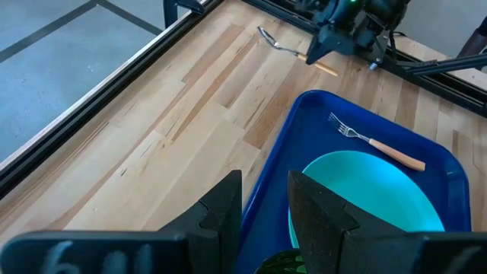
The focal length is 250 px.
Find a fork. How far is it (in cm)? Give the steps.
Position in the image: (409, 162)
Opposite edges: (328, 118), (424, 170)
Size in the image = √((424 − 328)² + (170 − 118)²) = 109 px
True size ≈ 20.6 cm
Depth = focal length × true size / size in the image = 250 × 20.6 / 109 = 47.2 cm
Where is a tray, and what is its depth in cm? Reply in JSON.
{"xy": [308, 138], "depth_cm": 47.6}
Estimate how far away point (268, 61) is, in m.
0.564
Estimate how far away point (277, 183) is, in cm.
41.8
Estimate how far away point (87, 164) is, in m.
0.378
